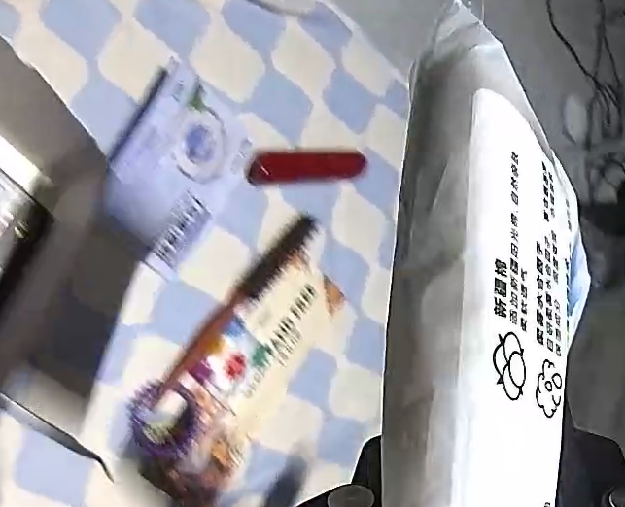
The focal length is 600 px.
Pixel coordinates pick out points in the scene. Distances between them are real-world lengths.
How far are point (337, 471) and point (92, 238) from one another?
39.4cm

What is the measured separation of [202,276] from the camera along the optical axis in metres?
0.618

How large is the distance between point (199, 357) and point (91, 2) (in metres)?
0.371

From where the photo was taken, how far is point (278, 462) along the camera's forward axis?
66.5 centimetres

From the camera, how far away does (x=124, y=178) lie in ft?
1.871

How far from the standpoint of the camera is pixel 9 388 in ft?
1.682

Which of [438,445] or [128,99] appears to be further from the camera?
[128,99]

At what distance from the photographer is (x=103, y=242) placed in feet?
1.838

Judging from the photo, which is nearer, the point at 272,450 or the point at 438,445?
the point at 438,445

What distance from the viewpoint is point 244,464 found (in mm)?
641

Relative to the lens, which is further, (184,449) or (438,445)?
(184,449)

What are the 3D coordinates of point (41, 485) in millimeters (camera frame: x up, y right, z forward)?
(-222, -282, 524)

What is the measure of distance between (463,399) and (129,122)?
1.846 ft

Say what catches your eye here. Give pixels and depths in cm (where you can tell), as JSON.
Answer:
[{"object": "comb", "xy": [271, 257]}, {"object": "purple coil", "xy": [164, 422], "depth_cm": 59.4}, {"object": "white soft pack", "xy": [475, 257], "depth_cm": 6.8}, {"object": "white card", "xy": [184, 170]}, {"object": "colourful packet", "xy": [261, 345], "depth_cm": 65.4}, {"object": "red case", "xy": [307, 165]}]

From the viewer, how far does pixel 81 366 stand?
0.550 metres

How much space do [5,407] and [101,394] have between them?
4.00 inches

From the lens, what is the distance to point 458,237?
69 millimetres

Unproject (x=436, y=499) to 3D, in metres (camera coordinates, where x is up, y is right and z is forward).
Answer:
(-0.028, 0.013, 0.064)
